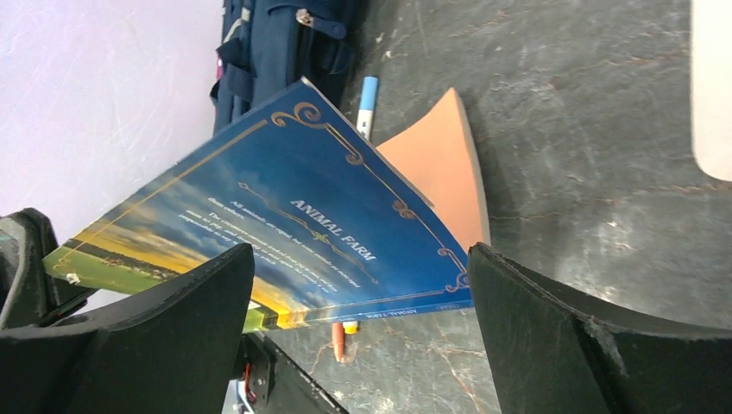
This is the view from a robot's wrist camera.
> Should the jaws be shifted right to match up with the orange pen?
No.
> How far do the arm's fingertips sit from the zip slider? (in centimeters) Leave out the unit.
23.7
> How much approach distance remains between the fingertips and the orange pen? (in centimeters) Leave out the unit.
5.1
